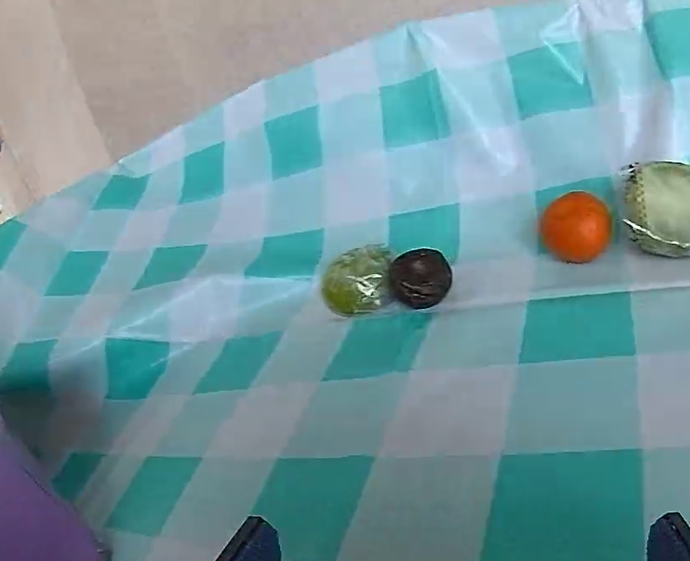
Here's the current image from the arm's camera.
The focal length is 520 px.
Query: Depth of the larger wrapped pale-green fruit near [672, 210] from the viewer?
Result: 9.7 inches
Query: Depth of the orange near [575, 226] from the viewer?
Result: 10.9 inches
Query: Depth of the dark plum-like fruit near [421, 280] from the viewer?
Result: 12.1 inches
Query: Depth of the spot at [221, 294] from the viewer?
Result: 16.0 inches
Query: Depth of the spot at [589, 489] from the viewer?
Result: 6.2 inches
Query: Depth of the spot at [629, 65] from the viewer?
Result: 12.1 inches
